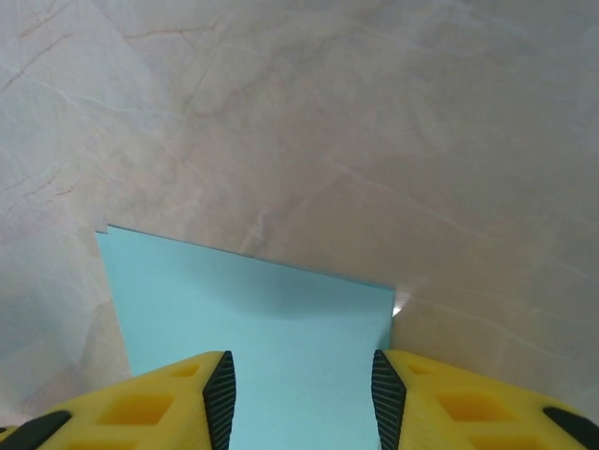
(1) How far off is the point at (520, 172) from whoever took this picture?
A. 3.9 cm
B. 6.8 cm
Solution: B
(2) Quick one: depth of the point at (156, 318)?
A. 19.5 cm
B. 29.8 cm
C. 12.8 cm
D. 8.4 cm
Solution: C
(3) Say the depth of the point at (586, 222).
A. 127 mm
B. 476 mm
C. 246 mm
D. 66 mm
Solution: D
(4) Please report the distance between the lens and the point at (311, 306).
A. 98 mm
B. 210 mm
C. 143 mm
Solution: A
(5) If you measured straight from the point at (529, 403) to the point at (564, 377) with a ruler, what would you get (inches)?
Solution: 0.9 in
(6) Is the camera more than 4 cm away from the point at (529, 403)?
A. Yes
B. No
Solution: A
